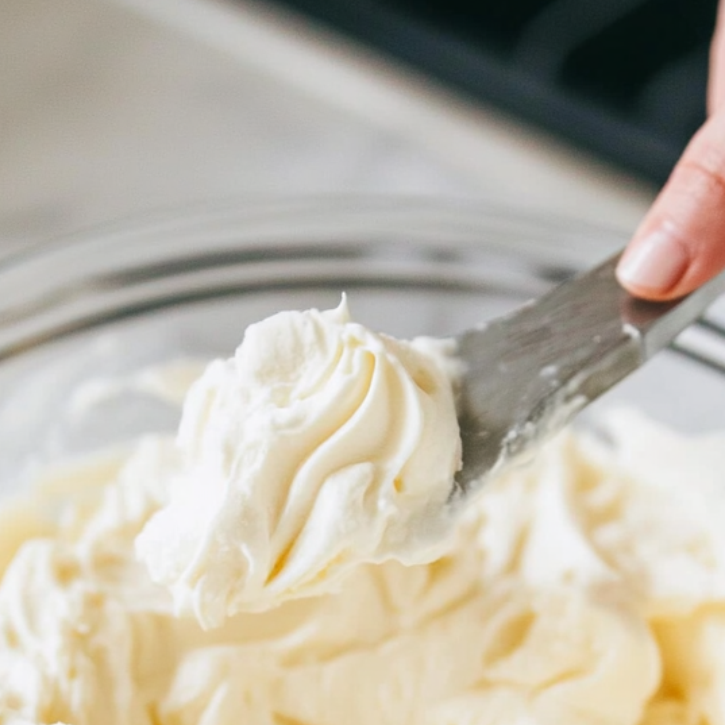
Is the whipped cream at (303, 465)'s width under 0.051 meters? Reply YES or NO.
NO
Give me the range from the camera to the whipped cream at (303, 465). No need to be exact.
0.48 meters
